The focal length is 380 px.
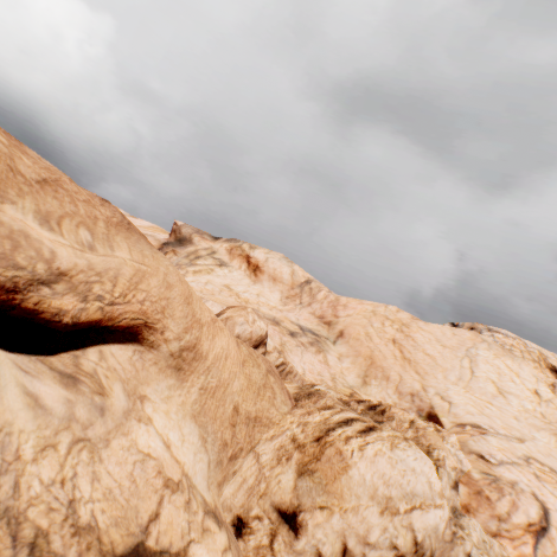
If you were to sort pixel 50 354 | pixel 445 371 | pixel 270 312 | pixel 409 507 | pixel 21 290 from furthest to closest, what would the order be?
pixel 270 312, pixel 445 371, pixel 409 507, pixel 50 354, pixel 21 290

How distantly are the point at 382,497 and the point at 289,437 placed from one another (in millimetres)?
2575

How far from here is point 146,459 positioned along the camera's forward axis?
693 centimetres

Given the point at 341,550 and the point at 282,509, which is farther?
the point at 282,509

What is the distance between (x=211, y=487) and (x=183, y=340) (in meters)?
3.56

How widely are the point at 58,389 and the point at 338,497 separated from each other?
662cm

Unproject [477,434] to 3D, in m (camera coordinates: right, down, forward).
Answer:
(8.71, 6.88, 18.21)

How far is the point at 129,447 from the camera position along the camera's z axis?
6816 millimetres

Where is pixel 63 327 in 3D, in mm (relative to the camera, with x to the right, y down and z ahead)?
(-3775, 859, 6369)

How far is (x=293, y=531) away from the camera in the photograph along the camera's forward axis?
342 inches

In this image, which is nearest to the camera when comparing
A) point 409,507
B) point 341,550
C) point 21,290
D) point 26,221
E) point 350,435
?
point 21,290

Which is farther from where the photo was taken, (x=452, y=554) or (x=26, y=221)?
(x=452, y=554)

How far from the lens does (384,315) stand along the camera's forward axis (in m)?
27.8

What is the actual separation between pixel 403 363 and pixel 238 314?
43.0 ft

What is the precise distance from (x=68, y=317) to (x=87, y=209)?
2732 mm

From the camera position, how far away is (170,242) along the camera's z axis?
3493 cm

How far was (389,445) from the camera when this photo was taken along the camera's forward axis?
9.87 meters

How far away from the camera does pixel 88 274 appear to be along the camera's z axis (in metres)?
6.60

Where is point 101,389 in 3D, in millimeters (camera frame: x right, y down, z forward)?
(-3312, 2051, 6897)

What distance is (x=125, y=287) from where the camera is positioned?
291 inches

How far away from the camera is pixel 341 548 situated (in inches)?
336

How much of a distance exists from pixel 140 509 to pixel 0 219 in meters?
5.41

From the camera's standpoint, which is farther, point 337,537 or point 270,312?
point 270,312
